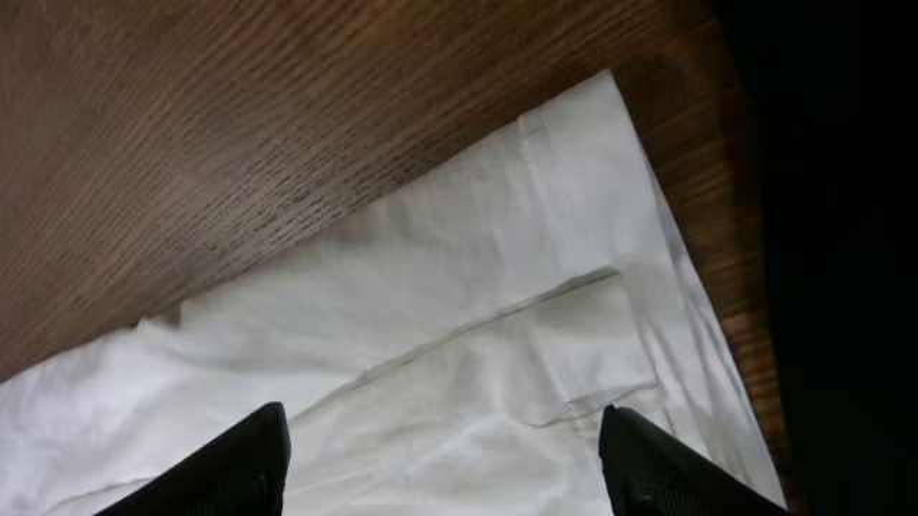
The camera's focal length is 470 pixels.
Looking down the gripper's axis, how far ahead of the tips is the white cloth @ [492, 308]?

2 inches

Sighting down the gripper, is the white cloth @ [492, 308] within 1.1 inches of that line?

Yes

